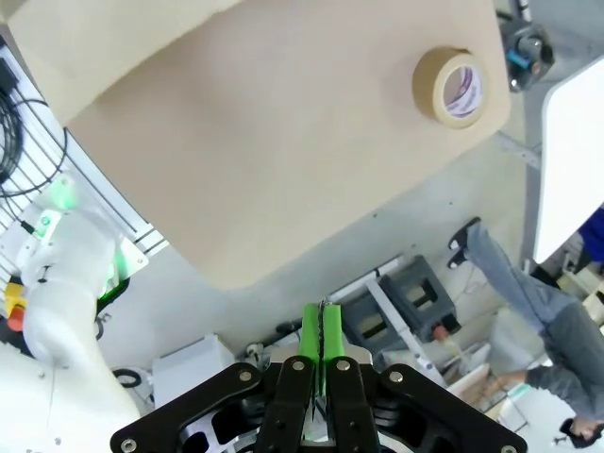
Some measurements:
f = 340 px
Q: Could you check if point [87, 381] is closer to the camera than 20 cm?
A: no
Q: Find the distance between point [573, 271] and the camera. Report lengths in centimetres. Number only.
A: 249.2
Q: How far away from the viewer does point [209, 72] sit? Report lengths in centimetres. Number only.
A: 34.6
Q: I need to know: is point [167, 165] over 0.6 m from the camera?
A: no
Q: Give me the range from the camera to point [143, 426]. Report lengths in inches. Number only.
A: 3.0
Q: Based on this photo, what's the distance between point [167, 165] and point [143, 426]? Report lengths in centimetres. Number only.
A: 36.5
